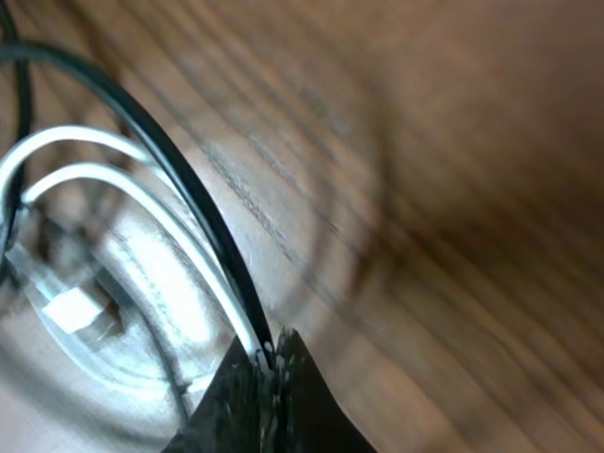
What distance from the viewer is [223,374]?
2.90 inches

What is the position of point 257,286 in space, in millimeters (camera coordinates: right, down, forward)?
(-15, 20, 135)

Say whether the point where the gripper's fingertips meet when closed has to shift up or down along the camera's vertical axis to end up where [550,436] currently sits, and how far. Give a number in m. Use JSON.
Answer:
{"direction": "down", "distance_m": 0.027}

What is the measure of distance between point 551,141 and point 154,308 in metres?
0.133

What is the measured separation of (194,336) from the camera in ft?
0.470

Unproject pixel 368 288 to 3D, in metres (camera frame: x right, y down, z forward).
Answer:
(0.020, 0.019, 0.128)

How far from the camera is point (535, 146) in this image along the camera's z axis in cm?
11.2

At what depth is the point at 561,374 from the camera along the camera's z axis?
12.3 cm

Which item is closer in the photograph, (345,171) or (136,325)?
(345,171)

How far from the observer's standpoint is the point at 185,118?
0.421ft

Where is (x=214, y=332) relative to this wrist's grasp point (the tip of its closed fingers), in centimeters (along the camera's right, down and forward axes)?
(-2.1, 0.3, 4.7)

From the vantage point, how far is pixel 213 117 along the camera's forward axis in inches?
4.98

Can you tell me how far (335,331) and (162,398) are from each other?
0.074 m

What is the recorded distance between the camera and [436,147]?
0.117 m

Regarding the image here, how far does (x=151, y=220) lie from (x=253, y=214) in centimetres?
3.7

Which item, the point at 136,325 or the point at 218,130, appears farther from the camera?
the point at 136,325

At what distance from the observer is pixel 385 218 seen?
123mm

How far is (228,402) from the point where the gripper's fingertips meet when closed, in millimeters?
32

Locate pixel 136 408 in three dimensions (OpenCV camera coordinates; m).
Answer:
(-0.066, 0.072, 0.156)

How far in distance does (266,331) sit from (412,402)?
70 mm

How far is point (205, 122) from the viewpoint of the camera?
12.7cm

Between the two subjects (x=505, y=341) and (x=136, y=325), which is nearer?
(x=505, y=341)

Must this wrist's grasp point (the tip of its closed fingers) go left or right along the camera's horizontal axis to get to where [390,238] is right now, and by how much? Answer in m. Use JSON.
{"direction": "right", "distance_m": 0.036}

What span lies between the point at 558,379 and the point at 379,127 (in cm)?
8.8

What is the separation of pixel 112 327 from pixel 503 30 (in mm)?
157
